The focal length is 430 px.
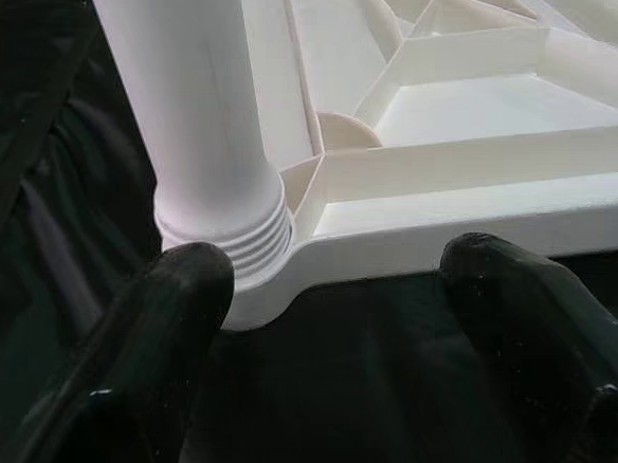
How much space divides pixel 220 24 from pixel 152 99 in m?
0.020

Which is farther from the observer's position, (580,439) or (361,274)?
(361,274)

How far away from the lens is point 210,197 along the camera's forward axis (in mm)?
105

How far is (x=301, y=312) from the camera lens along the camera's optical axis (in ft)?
0.466

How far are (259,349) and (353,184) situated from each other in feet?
0.208

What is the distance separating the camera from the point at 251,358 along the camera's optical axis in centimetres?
13.3

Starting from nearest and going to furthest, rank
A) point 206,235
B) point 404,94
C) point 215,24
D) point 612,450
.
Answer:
point 612,450 → point 215,24 → point 206,235 → point 404,94

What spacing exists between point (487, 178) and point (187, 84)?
0.110m

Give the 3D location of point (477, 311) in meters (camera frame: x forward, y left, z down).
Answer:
(0.085, -0.033, 0.016)

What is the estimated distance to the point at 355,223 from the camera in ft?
0.463

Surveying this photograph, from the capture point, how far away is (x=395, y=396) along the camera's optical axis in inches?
5.01

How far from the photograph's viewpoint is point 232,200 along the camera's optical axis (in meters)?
0.107

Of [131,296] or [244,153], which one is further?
[244,153]

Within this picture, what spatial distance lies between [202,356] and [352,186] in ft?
0.294

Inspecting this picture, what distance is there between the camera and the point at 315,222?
5.65 inches

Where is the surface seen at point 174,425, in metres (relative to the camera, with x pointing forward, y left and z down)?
(0.065, 0.020, 0.029)

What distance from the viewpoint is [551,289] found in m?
0.068

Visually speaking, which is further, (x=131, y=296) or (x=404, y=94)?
(x=404, y=94)

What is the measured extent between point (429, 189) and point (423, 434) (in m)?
0.079

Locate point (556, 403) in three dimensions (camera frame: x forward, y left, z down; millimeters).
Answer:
(62, -36, 25)

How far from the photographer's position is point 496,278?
77 millimetres

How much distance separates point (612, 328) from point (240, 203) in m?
0.079

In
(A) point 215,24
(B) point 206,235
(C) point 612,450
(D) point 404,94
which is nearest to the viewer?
(C) point 612,450
